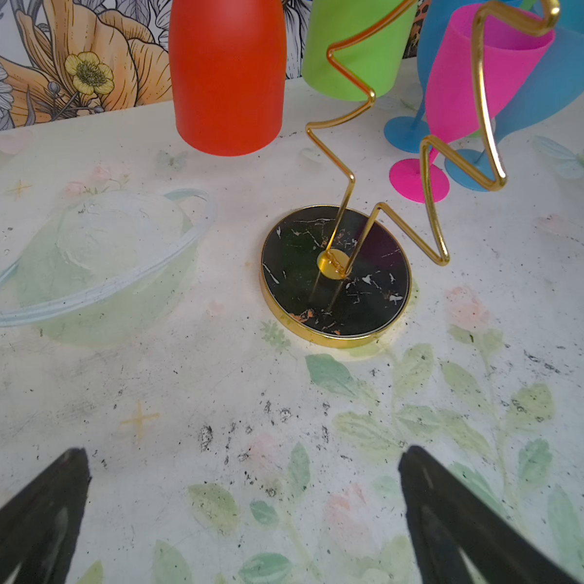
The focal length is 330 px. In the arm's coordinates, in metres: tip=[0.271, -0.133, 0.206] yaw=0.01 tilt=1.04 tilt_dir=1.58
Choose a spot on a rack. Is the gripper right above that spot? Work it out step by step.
Rack: at (336, 282)
Spot straight below the gripper: (242, 495)
Offset right in the picture ≈ 0.095 m
Offset up in the picture ≈ 0.169 m
Picture right, in the arm's axes = (cos(yaw), sin(yaw)) = (cos(0.01), sin(0.01)) = (1.000, 0.010)
Picture up, in the arm's axes = (-sin(yaw), cos(yaw)) = (-0.010, 1.000)
Move = offset right · picture right + offset up · picture up = 0.095 · (1.000, 0.010) + 0.169 · (-0.010, 1.000) = (0.093, 0.170) m
New position = tip + move = (0.271, -0.133) + (0.093, 0.170) = (0.364, 0.037) m
Distance to move = √(0.093² + 0.170²) = 0.194 m
Lined up (within 0.02 m)? 0.194 ≥ 0.02, so no
